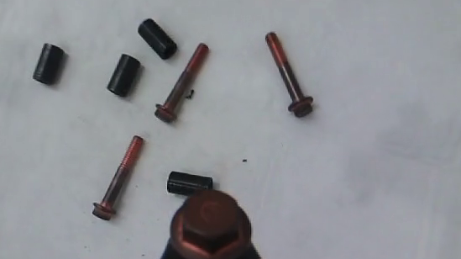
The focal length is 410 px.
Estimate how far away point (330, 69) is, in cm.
34.2
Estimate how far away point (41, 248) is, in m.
0.367
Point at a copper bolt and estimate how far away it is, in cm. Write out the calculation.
Pixel: (103, 210)
Opposite edges: (99, 217), (143, 143)
Span in the image = sqrt((143 - 99)**2 + (217 - 143)**2) = 86 px
Physical span ~ 7.2 cm
Depth = focal length * physical span / span in the image = 410 * 7.2 / 86 = 34.3 cm
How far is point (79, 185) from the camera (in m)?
0.371
